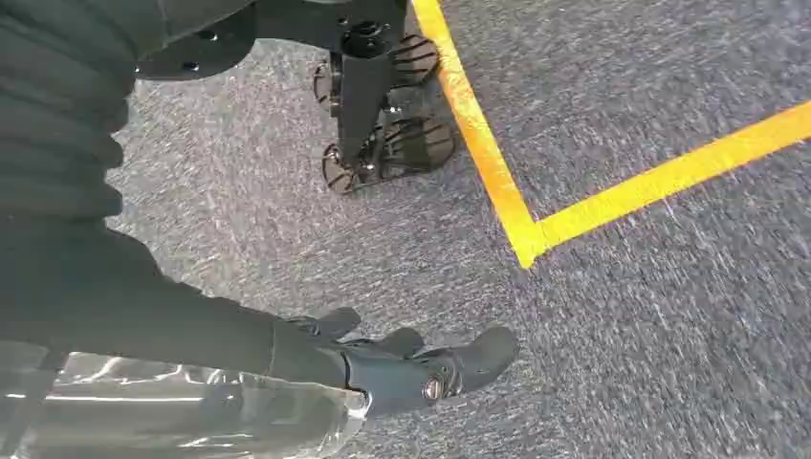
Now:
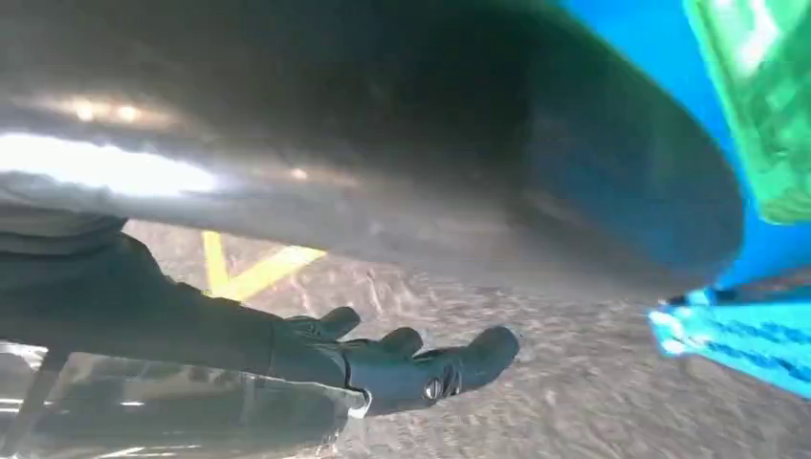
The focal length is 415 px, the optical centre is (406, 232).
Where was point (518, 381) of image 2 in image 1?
hidden
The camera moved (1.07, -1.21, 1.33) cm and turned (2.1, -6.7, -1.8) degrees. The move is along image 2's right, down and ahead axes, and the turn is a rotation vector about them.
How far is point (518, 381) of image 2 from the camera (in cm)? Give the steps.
Match in image 1: hidden, so can't triangulate
Estimated depth ≈ 31.6 cm
